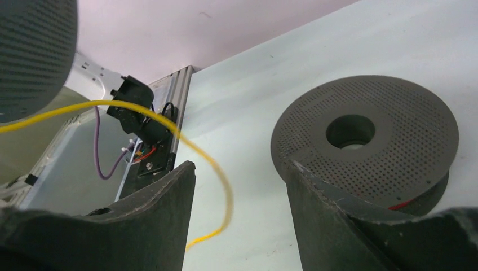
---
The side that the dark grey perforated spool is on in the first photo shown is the right.
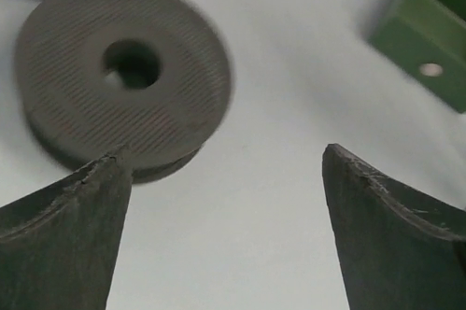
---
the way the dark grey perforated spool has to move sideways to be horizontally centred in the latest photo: right.
